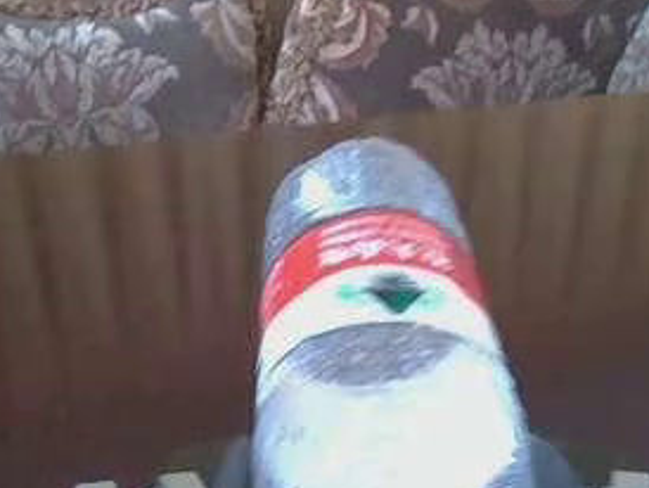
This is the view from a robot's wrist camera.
Give the depth of the point at [81, 266] relative to the camera. Measure in millimeters. No need to be exact. 360
Work out how far the point at [162, 347] is from the camera's viewpoint. Measure in millimeters. No need to be exact. 314
Which is at less depth: the point at [562, 88] or the point at [247, 223]? point at [247, 223]
The point at [81, 266] is how far from the point at [103, 451], in millimeters? No need to be exact. 106
